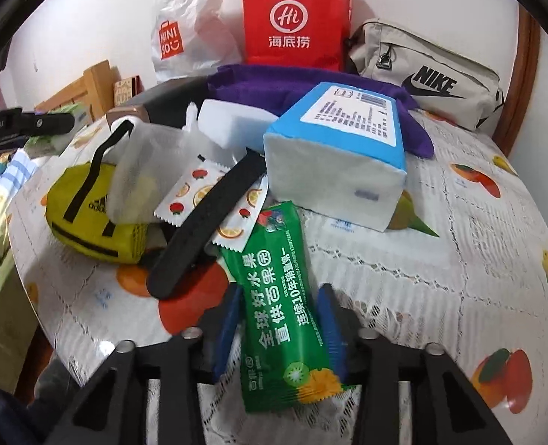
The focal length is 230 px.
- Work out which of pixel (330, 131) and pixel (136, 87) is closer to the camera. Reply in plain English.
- That would be pixel (330, 131).
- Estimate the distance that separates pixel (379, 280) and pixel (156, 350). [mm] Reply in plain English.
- Best guess: 123 mm.
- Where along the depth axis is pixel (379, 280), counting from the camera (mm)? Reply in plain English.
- It's about 126 mm away.
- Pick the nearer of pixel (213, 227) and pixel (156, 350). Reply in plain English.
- Should be pixel (156, 350).
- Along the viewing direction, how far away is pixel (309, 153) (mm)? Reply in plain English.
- About 129 mm.
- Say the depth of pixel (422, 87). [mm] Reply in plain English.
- 330 mm from the camera.
